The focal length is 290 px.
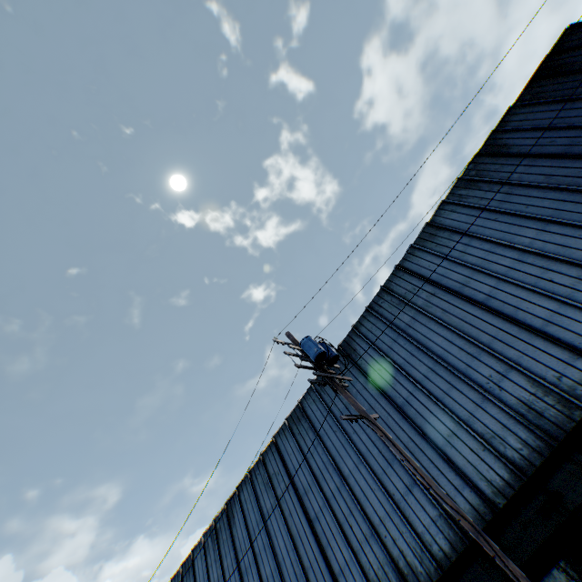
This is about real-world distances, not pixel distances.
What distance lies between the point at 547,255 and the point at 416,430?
8760mm

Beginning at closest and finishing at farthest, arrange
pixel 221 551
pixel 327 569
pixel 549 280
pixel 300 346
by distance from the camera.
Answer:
pixel 300 346 → pixel 549 280 → pixel 327 569 → pixel 221 551

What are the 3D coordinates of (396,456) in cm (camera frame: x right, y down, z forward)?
(454, 713, 1257)

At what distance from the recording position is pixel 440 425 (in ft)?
38.7

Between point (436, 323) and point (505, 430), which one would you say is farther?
point (436, 323)

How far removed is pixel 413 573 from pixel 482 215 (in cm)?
1513

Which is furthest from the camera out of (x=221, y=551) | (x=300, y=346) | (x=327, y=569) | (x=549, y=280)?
(x=221, y=551)

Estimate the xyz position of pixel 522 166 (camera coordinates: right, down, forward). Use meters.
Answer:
(10.81, -5.80, 13.59)

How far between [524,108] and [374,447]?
18.3 meters

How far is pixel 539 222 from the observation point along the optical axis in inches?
476

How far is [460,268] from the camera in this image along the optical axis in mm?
13812

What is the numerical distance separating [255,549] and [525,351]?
55.0 feet

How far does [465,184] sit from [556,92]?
17.4ft

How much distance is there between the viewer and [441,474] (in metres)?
11.1

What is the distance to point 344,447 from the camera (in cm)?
1452

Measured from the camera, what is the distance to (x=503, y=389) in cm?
1074

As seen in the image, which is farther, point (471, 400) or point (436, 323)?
point (436, 323)

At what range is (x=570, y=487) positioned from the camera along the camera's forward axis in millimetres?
8719

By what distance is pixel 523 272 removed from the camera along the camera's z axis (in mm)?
11805

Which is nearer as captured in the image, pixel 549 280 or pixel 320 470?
pixel 549 280

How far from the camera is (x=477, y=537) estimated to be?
6020 mm

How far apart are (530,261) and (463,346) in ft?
14.1

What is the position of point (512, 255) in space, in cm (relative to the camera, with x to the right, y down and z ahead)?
(941, -153, 1237)
